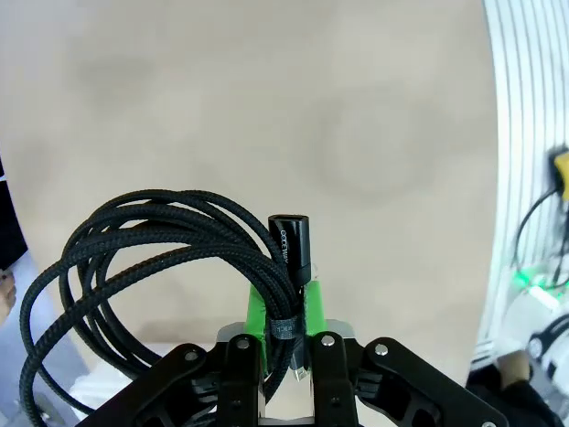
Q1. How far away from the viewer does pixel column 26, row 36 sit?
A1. 26.0 cm

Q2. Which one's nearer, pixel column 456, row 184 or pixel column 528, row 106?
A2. Pixel column 456, row 184

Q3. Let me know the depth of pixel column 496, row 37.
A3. 40.2 cm

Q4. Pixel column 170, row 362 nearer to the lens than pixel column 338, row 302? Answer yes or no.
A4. Yes

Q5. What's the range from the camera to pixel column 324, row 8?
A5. 27.1 cm

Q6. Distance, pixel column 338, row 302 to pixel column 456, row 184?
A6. 19.1 cm

